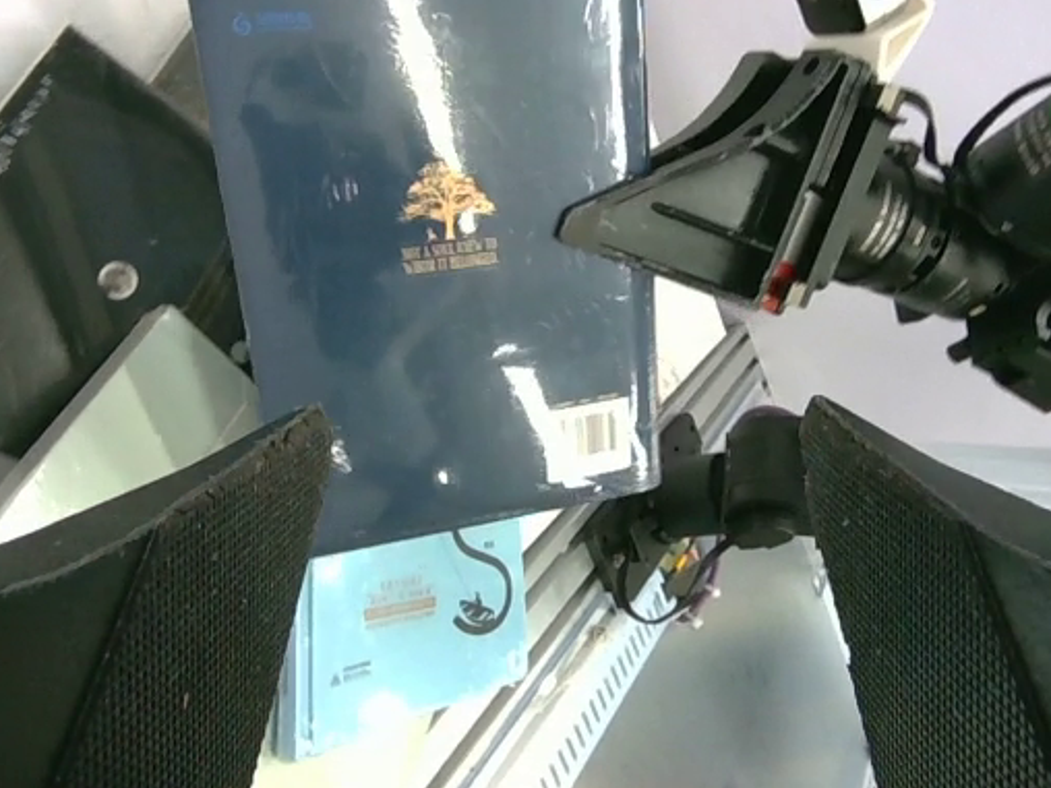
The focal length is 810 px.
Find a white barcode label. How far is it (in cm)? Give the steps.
Location: (594, 427)
Edge pixels: (592, 402), (592, 476)
Apparent span = 476 - 402 = 74 px
Actual span ≈ 3.0 cm
Depth = focal length * actual span / apparent span = 810 * 3.0 / 74 = 32.8 cm
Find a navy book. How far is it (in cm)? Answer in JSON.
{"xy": [421, 94], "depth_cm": 26.9}
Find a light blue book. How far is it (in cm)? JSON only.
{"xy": [406, 627], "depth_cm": 35.9}
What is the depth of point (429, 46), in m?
0.266
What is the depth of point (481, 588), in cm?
40.4
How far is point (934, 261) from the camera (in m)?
0.335
